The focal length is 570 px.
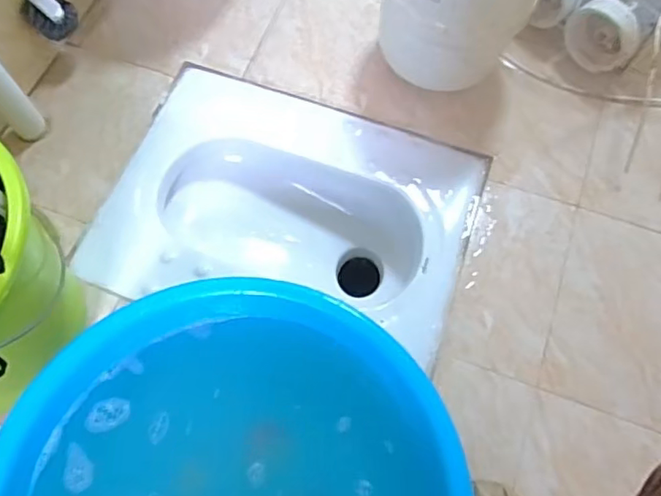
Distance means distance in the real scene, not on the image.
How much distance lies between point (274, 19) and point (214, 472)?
77.1cm

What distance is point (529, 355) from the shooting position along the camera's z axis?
800 millimetres

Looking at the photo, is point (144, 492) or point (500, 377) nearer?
point (144, 492)

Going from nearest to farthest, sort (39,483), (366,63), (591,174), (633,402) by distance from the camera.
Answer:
(39,483), (633,402), (591,174), (366,63)

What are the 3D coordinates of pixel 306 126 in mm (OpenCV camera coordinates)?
(-41, -207, 957)

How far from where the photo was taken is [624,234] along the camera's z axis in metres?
0.87

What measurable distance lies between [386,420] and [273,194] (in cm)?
45.7

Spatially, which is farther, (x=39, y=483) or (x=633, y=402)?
(x=633, y=402)

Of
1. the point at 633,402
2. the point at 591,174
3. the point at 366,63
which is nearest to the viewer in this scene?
the point at 633,402

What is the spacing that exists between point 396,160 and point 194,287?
420 millimetres

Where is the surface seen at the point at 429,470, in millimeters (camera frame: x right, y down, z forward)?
(106, 238, 611)

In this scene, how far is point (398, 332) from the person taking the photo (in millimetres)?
828

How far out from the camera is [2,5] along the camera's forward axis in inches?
33.40

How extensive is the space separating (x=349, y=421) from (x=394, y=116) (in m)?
0.52

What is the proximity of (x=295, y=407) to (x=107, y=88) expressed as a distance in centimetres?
65.4

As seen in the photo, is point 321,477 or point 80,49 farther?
point 80,49

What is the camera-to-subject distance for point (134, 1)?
1059 mm

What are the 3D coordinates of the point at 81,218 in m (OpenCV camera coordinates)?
(-0.391, -0.047, 0.892)

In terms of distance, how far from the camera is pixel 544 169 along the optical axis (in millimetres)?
907

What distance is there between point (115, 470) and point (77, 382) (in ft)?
0.35

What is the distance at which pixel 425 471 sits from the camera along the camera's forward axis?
615 mm

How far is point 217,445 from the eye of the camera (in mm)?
643

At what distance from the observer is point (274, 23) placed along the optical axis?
3.351 ft
